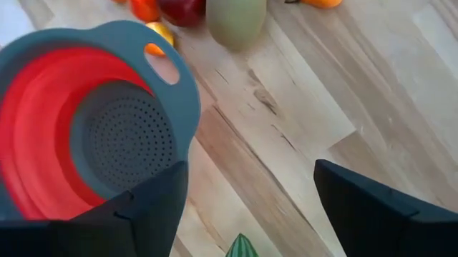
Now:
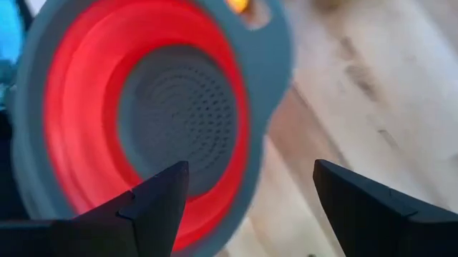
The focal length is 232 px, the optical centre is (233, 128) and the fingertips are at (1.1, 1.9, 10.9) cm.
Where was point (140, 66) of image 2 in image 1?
[87, 101]
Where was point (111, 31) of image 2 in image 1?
[52, 79]
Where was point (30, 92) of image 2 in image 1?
out of view
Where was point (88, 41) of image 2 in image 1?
[31, 90]
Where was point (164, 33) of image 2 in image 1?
[103, 74]
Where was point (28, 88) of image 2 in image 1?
out of view
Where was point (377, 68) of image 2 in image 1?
[272, 91]
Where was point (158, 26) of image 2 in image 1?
[97, 70]
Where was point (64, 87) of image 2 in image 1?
[13, 129]
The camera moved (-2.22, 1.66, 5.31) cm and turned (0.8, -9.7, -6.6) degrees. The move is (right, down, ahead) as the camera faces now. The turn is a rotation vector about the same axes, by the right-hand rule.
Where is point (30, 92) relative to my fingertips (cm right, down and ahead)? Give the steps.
Match in image 1: out of view, so can't triangulate
Depth ≈ 18.3 cm
Right of the camera ≈ -16.2 cm
Down from the camera ≈ -2.9 cm
From the fingertips = (right, down, depth) - fingertips = (-16.2, -2.9, 18.3) - (1.1, 1.9, 10.9) = (-17.3, -4.8, 7.4) cm
Between the fingers? no
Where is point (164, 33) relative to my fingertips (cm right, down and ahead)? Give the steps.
Match in image 1: (103, 74)
Lens distortion: small
Without the rotation = (103, 74) rotated by (-0.8, 9.7, 6.6) degrees = (157, 70)
Shift in y = 70 - 33 = 37 px
Pixels from centre = 70 - 128 = -58 px
Depth = (focal length · move down - pixels from centre · move ahead) / shift = (232 · 1.66 - (-58) · 5.31) / 37 = (385.12 - (-307.98)) / 37 = 693.1 / 37 = 18.7 cm
Right of the camera = (x - centre x) · depth / focal length = (164 - 233) · 18.7 / 232 = -5.6 cm
Down from the camera = (y - centre y) · depth / focal length = (33 - 128) · 18.7 / 232 = -7.7 cm
From the fingertips = (right, down, depth) - fingertips = (-5.6, -7.7, 18.7) - (1.1, 1.9, 10.9) = (-6.7, -9.6, 7.8) cm
Between the fingers? no
